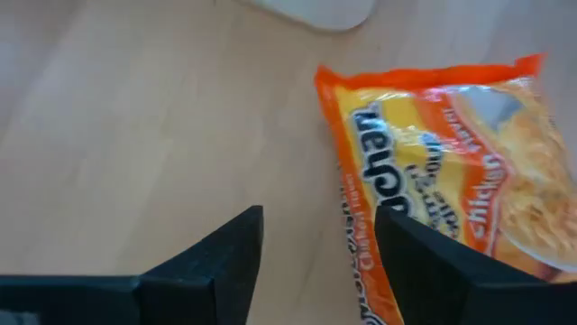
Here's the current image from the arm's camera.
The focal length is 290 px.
Query: I'm trying to figure out if the point at (272, 258) or the point at (22, 19) is closer to the camera. Which? Reply in plain English.
Result: The point at (272, 258), I think.
Query: Between the point at (407, 109) and the point at (224, 39), how much farther out is the latter? Reply in plain English.
Result: Approximately 3.7 cm.
Query: how far away is the point at (547, 162) from the point at (513, 104)
Reply in plain English.
Result: That's roughly 3.1 cm.
Query: Tell me how far into the scene the point at (513, 104) sits, measured from the camera. Reply in plain English.
Result: The point at (513, 104) sits about 14.0 cm away.
Query: Let me know whether the point at (89, 273) is farther from the camera than 6 cm. (yes/no)
Result: Yes.
Query: The point at (547, 162): less than 7 cm from camera? (yes/no)
Result: No.
